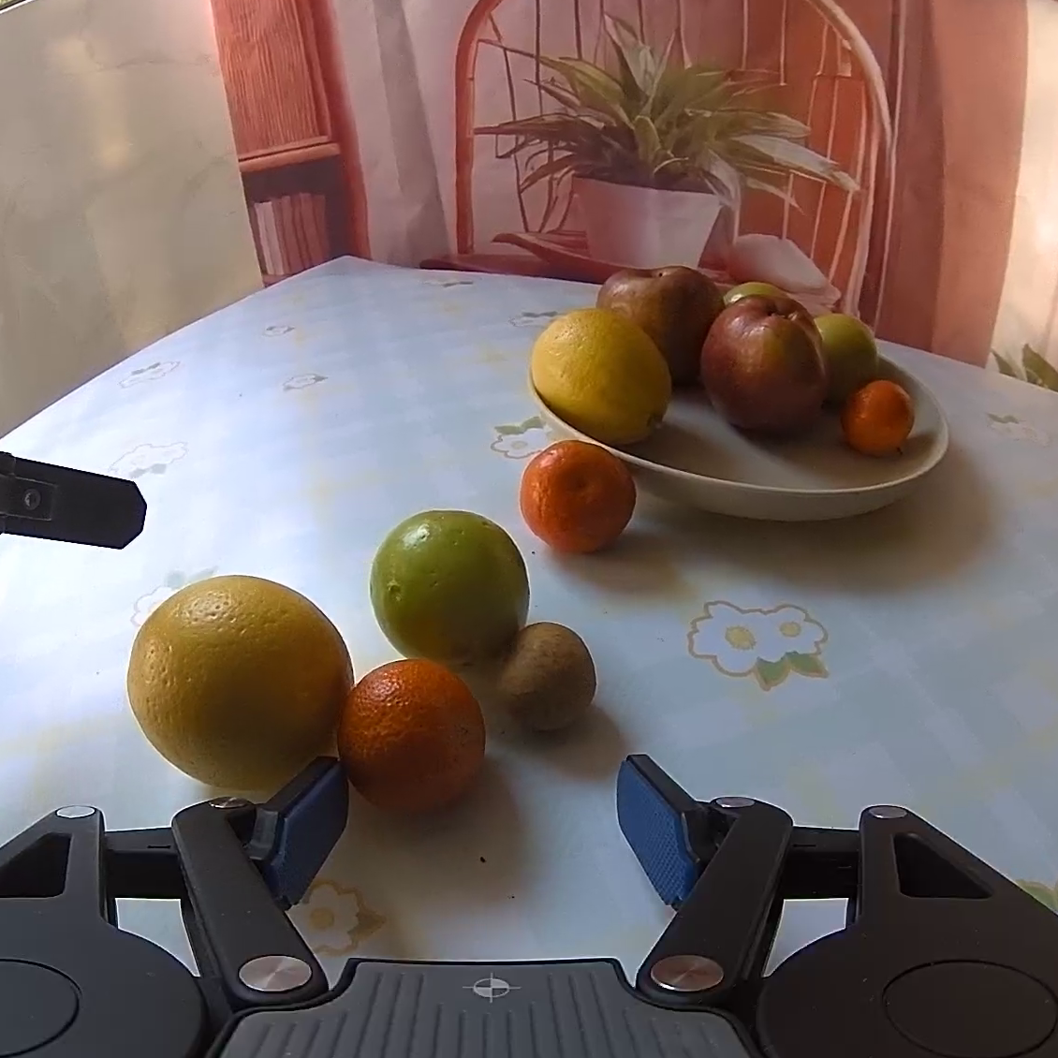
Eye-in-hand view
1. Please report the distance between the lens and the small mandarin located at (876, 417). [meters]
Close to 0.259 m.
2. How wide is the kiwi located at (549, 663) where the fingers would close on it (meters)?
Around 0.025 m, I'd say.
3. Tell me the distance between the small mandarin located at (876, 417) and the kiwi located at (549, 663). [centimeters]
About 19.7 cm, straight-line.
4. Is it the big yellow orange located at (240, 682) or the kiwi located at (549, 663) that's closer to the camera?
The big yellow orange is the nearer one.
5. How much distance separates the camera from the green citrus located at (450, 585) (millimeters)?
The camera is 183 mm from the green citrus located at (450, 585).
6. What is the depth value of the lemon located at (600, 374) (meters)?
The depth is 0.259 m.
